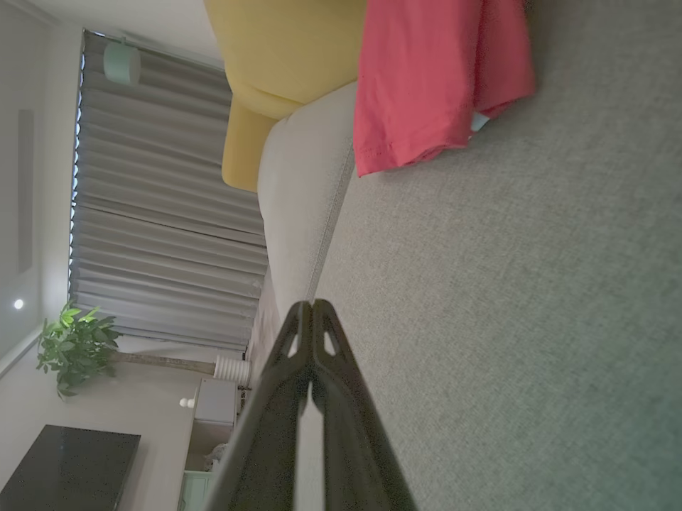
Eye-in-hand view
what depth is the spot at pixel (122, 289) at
364.2 centimetres
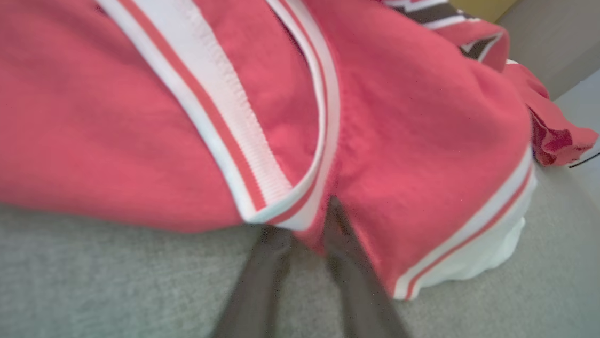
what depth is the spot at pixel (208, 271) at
8.2 centimetres
